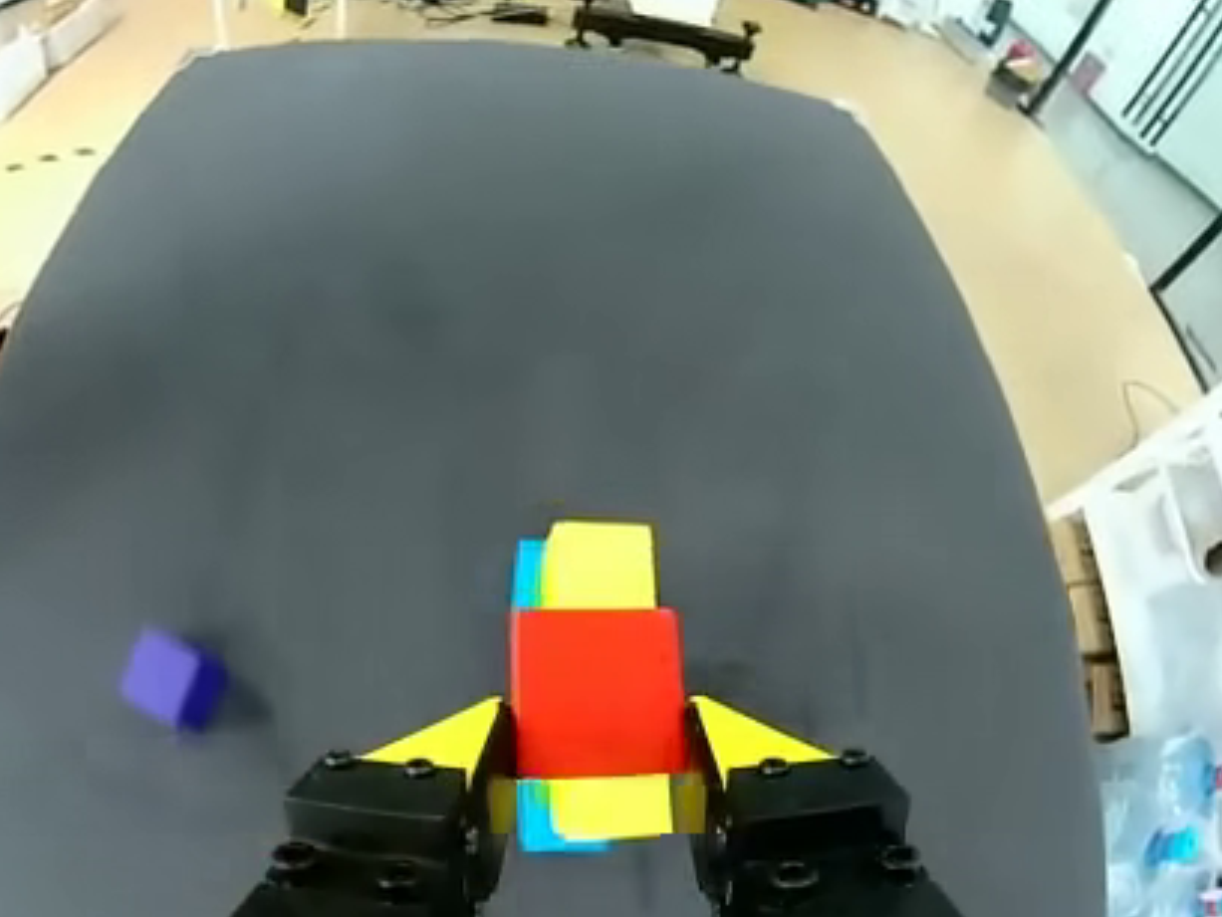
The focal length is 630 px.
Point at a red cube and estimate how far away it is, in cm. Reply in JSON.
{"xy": [596, 679], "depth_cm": 11.2}
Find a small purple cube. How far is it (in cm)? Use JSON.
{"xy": [171, 679], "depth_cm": 18.3}
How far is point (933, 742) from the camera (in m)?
0.27
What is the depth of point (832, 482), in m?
0.33
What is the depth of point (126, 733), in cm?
19.1
